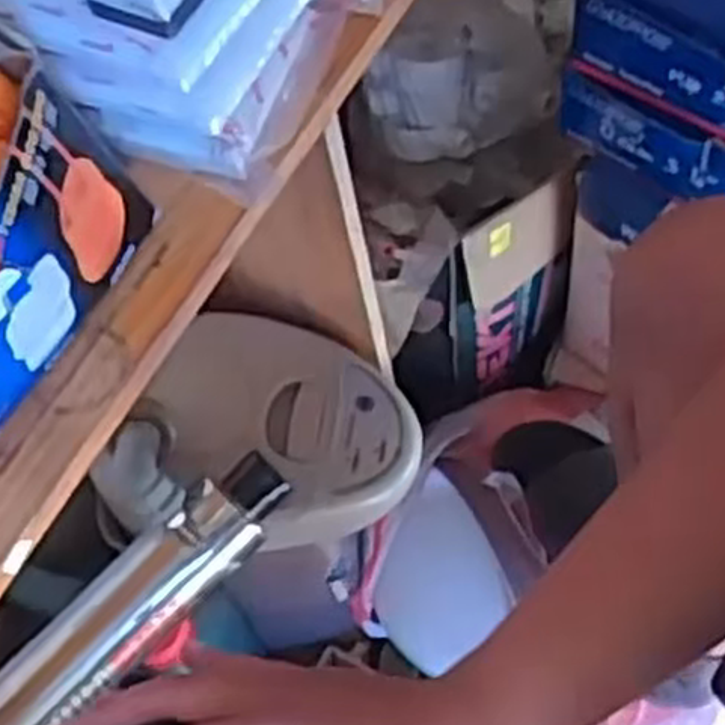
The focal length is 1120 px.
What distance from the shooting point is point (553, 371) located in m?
1.08

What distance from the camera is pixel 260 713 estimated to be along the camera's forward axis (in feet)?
1.47

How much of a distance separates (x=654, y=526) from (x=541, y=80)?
25.72 inches

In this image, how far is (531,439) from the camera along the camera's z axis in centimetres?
97.5

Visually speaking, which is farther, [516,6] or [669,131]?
[516,6]

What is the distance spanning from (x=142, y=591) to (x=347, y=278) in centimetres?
27.0

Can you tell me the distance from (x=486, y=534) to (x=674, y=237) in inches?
18.34

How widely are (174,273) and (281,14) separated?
15.4 cm

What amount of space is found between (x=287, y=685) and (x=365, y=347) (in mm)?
465

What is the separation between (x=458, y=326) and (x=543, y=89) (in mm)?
225

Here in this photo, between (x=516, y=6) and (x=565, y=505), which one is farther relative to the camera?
(x=516, y=6)

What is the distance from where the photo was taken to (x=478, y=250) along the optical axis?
914 millimetres

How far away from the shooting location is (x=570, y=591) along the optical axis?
0.45 metres

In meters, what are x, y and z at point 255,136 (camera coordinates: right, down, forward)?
(-0.059, -0.126, 0.642)

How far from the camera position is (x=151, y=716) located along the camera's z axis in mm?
464

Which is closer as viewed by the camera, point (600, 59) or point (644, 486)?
point (644, 486)

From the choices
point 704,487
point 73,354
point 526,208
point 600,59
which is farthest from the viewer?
point 526,208

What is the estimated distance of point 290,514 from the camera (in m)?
0.82

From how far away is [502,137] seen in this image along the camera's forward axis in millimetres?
983

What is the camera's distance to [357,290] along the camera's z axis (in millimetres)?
860

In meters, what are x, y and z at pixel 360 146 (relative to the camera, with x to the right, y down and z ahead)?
(0.000, -0.202, 1.075)

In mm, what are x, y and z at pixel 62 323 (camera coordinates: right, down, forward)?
(-151, -19, 586)

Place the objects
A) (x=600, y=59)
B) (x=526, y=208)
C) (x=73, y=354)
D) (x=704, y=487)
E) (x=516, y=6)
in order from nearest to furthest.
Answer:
(x=704, y=487) < (x=73, y=354) < (x=600, y=59) < (x=526, y=208) < (x=516, y=6)
